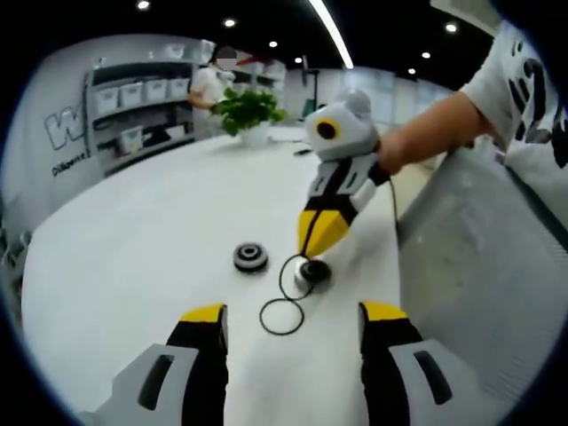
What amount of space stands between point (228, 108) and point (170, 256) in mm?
737

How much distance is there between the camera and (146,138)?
1704 millimetres

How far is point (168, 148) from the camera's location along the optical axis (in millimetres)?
2077

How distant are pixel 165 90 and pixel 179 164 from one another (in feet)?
6.083

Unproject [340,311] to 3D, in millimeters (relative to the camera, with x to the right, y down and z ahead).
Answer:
(53, 97, 174)

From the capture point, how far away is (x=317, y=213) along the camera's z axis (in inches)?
7.51

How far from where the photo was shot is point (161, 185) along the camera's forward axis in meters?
0.470

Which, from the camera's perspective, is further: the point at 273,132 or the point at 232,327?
the point at 273,132

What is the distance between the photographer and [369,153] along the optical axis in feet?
0.625

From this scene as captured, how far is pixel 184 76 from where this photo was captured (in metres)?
1.828

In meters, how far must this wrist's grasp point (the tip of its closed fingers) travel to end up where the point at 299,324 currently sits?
0.064

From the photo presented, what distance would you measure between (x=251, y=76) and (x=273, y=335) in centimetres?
394.6

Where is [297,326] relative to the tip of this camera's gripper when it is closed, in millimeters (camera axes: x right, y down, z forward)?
(5, 45, 45)

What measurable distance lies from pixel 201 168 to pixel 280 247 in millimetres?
490

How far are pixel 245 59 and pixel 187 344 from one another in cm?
437.9

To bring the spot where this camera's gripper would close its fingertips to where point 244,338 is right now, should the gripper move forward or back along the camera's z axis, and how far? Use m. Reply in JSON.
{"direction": "forward", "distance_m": 0.031}

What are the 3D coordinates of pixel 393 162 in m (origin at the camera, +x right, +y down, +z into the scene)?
(0.145, -0.077, 0.225)

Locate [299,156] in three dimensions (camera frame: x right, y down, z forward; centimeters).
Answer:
(4.0, -24.1, 70.7)

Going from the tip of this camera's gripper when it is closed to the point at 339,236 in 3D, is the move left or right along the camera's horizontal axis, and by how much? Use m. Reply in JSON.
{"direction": "right", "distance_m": 0.043}

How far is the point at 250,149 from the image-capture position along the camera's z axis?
0.826 m

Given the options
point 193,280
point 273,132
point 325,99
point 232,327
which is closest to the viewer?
point 232,327

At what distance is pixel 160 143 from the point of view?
71.03 inches

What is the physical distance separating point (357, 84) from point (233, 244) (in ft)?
18.223

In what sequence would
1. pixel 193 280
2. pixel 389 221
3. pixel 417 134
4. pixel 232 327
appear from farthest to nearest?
pixel 389 221 → pixel 417 134 → pixel 193 280 → pixel 232 327

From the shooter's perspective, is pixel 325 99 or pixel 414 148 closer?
pixel 414 148

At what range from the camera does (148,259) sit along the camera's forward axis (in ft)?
0.719
